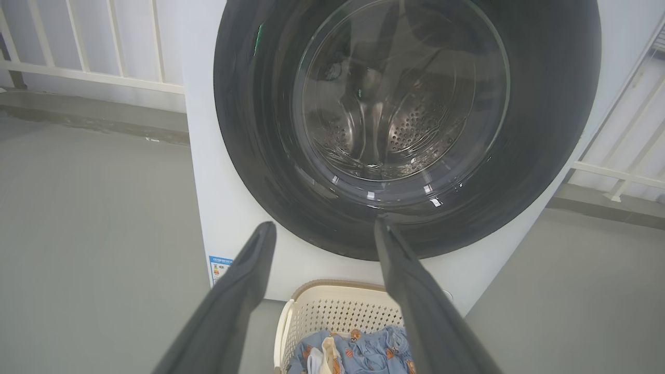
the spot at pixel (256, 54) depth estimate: 30 cm
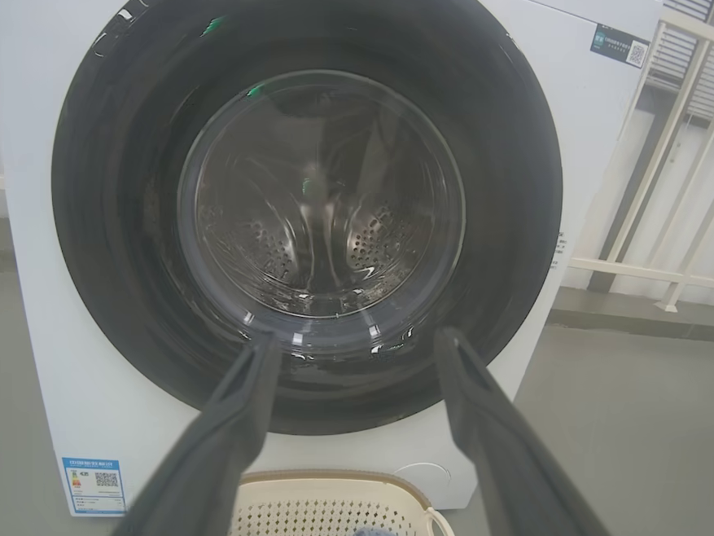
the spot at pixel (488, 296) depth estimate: 44 cm
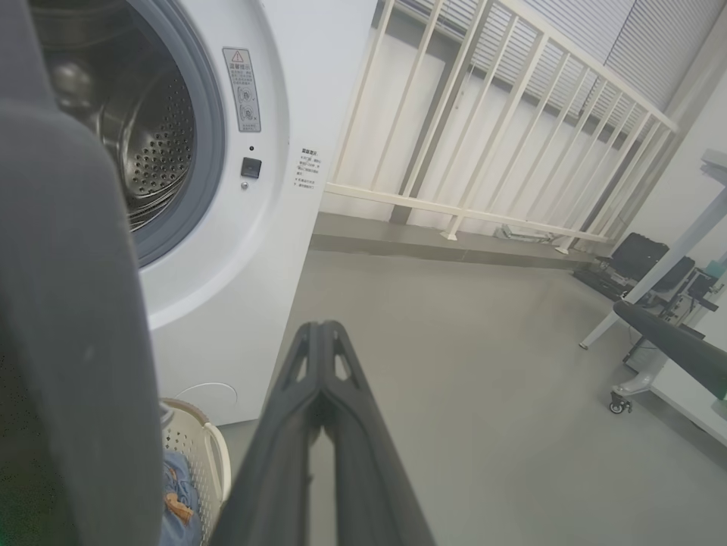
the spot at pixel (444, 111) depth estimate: 143 cm
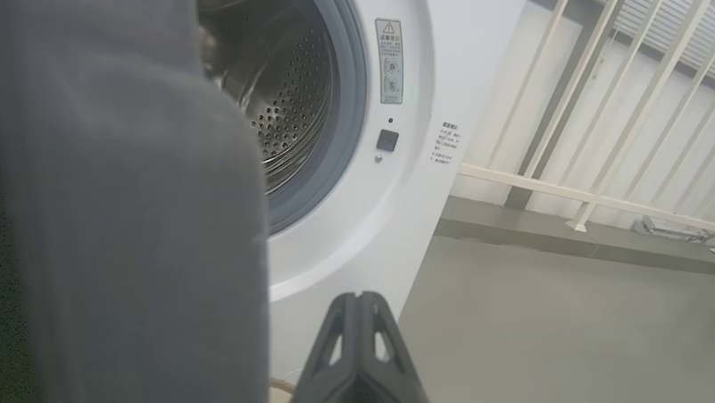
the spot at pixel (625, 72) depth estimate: 142 cm
